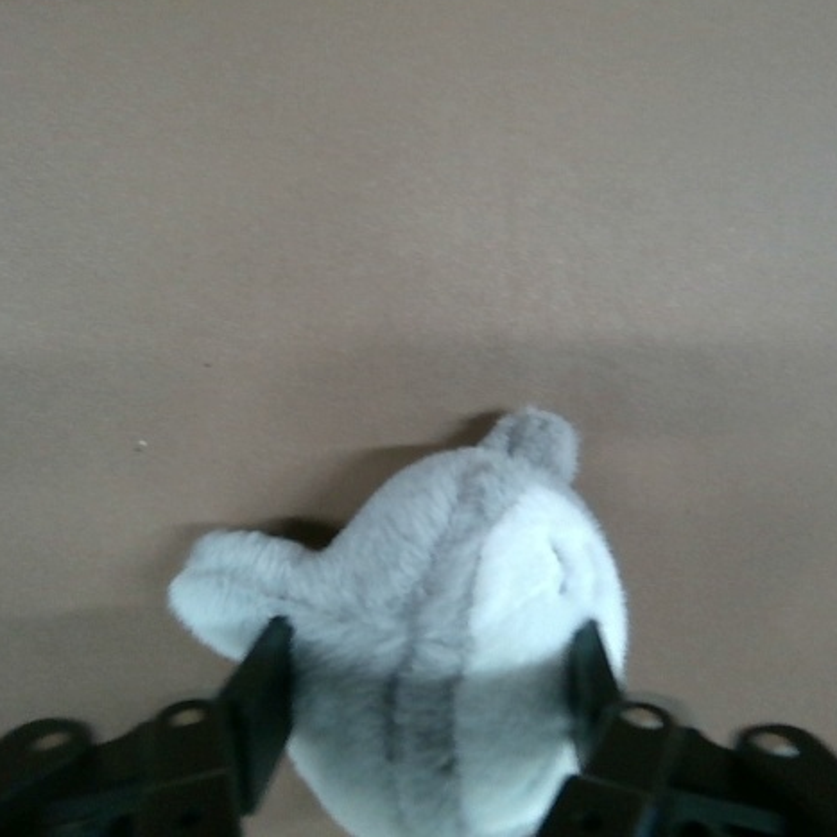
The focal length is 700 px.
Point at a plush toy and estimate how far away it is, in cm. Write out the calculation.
Location: (436, 617)
Edges: (294, 714), (618, 585)
Size in pixels = sqrt((618 - 294)**2 + (714 - 585)**2) = 349 px
Actual size ~ 7.6 cm
Distance from the camera = focal length * actual size / size in pixels = 700 * 7.6 / 349 = 15.2 cm
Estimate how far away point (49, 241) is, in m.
0.160
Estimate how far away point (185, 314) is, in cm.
17.1
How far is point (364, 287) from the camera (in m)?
0.182
